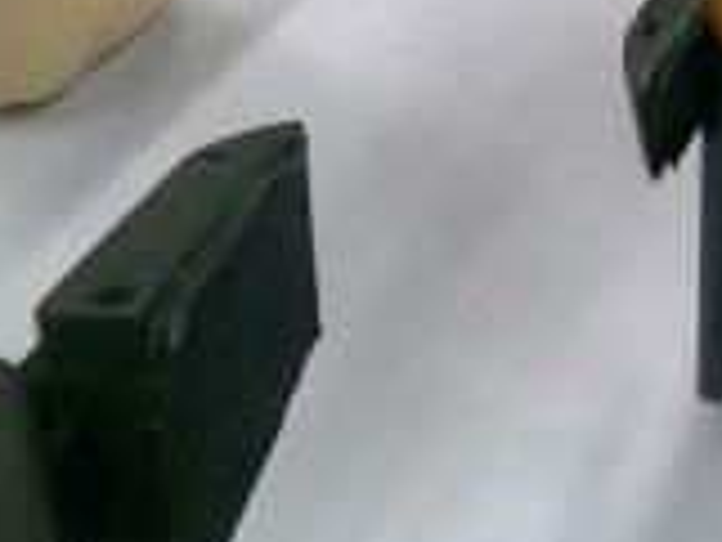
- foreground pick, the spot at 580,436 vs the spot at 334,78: the spot at 580,436
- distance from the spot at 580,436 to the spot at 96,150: 0.153m
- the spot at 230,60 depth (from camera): 0.306m
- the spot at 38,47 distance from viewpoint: 0.269m
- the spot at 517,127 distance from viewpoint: 0.290m
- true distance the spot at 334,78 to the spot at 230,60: 0.032m
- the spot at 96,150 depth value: 0.283m
